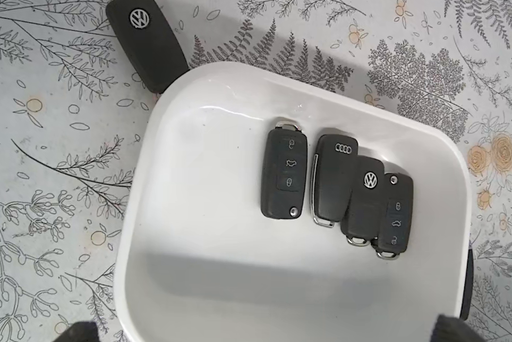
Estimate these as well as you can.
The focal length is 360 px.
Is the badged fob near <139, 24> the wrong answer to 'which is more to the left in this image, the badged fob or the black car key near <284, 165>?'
no
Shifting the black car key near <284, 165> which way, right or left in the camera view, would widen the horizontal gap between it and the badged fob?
right
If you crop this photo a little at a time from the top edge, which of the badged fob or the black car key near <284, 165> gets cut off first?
the badged fob
